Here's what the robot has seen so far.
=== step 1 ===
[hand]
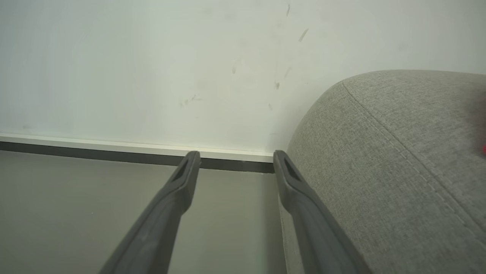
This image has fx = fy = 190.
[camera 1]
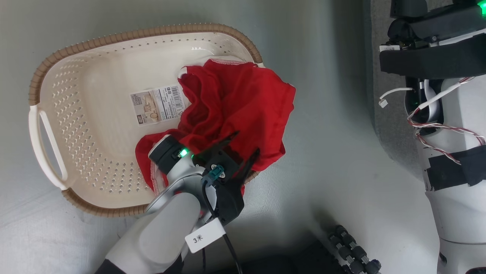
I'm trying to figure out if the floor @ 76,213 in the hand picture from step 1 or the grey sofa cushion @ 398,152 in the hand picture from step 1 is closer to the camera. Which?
The grey sofa cushion.
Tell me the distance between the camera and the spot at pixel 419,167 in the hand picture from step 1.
~3.9 in.
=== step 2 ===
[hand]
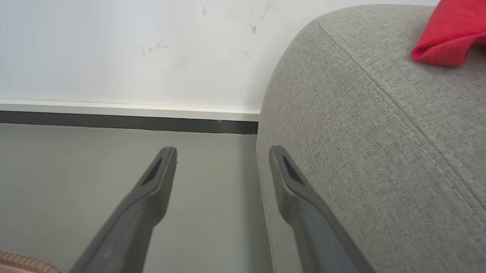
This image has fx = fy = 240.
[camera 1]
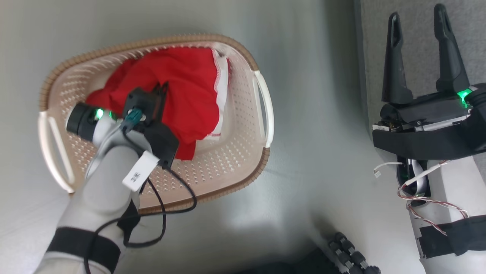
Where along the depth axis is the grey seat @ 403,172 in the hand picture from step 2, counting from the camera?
~4.4 in.
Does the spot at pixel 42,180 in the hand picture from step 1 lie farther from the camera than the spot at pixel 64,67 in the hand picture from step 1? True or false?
True.
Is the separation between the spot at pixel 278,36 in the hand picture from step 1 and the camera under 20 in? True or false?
True.
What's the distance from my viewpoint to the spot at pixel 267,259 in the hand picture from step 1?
~13.5 in.
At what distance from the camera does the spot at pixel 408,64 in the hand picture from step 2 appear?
~6.0 in.
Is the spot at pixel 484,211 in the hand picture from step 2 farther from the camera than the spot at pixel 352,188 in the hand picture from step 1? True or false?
False.
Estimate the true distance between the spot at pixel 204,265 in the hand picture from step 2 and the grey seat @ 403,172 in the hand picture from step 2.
~12.8 in.
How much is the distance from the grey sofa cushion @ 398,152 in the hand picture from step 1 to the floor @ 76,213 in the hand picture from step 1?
~22.3 in.
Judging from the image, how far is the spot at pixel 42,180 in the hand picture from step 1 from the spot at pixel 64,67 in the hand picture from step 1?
~12.1 in.
